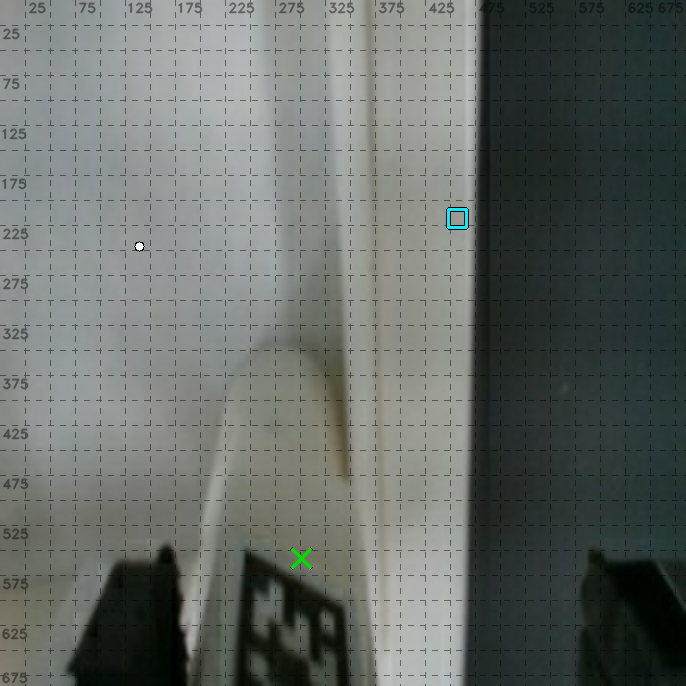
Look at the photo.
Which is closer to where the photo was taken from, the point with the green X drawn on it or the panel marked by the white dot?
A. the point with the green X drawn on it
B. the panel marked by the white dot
A
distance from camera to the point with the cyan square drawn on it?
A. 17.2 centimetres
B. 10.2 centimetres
B
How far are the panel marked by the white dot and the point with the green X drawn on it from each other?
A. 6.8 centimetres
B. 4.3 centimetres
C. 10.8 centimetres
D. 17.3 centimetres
A
